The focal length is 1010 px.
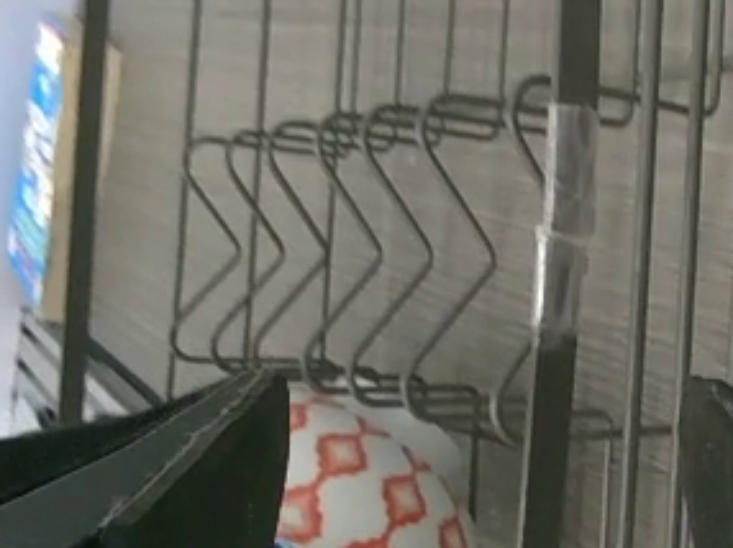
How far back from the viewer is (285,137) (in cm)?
48.5

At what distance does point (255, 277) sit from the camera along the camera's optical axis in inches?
20.38

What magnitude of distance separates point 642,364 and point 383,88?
18.4 centimetres

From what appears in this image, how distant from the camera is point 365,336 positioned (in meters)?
0.425

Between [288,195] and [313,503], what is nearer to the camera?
[313,503]

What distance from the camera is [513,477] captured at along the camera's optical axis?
1.130 ft

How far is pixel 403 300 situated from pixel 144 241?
0.935 ft

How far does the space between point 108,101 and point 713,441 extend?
63.6cm

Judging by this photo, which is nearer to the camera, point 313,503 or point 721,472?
point 721,472

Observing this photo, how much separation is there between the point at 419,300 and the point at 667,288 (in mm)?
127

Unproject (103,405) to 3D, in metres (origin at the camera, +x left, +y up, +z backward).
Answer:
(0.173, -0.088, -0.698)

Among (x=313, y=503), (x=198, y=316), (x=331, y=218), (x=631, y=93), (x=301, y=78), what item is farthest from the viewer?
(x=198, y=316)

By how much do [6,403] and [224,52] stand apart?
44.9cm

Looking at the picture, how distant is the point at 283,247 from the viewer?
49.3cm

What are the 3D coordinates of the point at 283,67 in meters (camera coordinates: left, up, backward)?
(0.040, 0.101, -0.502)

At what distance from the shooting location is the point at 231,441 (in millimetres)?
120

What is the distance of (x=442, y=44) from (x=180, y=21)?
267mm

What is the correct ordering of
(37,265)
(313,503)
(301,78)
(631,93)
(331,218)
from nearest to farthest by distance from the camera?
(313,503), (631,93), (331,218), (301,78), (37,265)

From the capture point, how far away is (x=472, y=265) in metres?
0.372

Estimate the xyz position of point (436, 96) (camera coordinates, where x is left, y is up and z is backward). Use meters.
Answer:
(-0.028, 0.068, -0.384)

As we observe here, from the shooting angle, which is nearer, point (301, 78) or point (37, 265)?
point (301, 78)

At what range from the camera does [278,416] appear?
142 millimetres

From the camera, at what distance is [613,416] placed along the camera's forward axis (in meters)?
0.310
